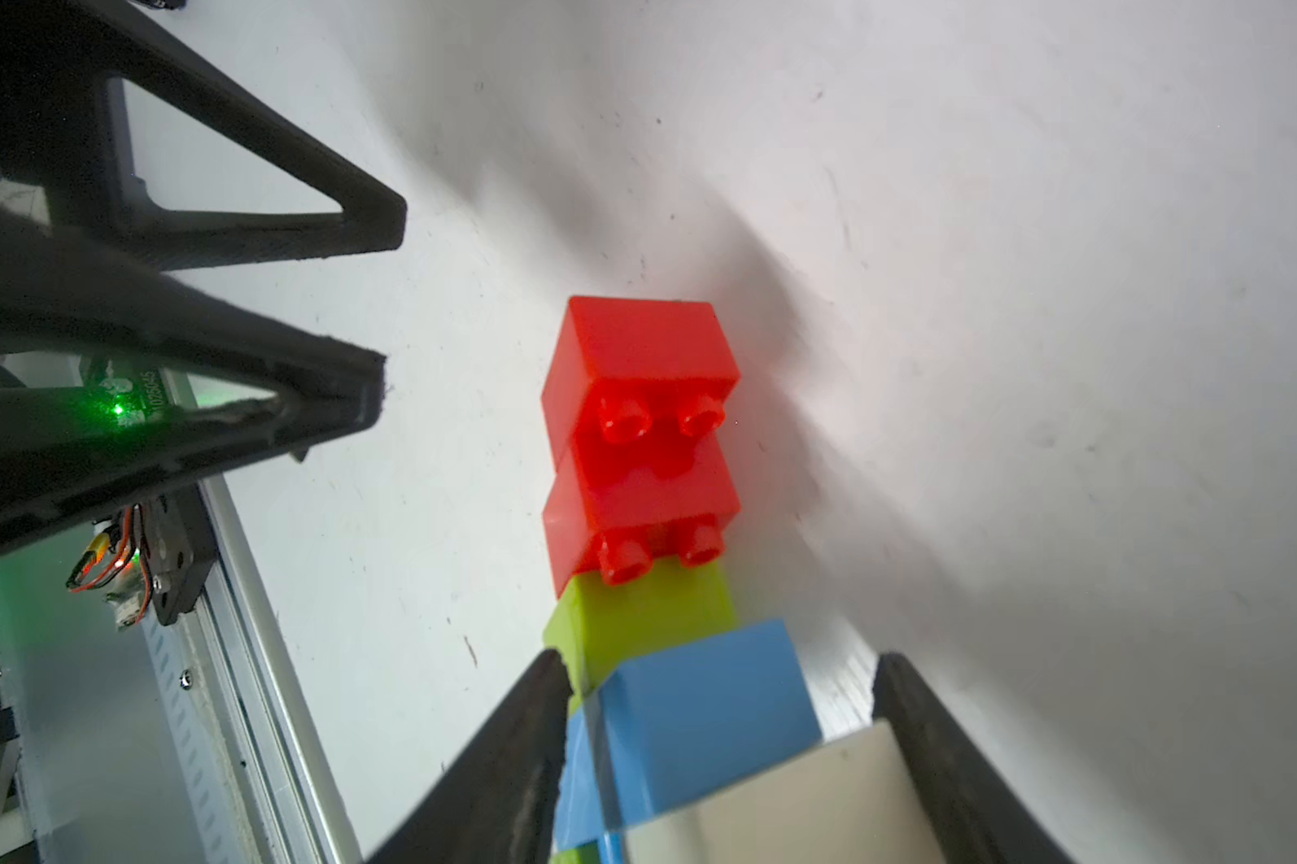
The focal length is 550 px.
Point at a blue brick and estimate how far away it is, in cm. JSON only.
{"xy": [701, 709], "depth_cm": 8.0}
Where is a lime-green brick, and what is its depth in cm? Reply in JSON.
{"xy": [609, 625], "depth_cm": 9.6}
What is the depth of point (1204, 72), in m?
0.083
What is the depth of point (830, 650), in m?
0.119
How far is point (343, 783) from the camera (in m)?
0.225
